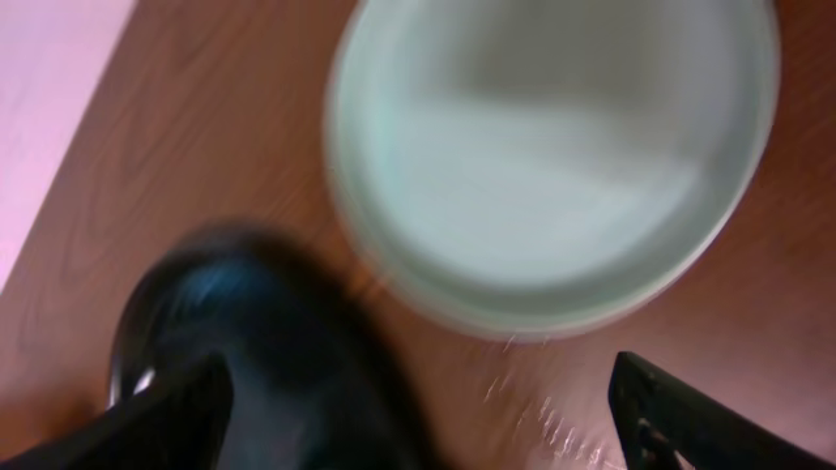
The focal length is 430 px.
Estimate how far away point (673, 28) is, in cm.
16.4
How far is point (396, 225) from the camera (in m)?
0.231
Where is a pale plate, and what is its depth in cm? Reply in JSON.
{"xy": [555, 156], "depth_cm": 19.2}
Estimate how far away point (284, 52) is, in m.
0.283
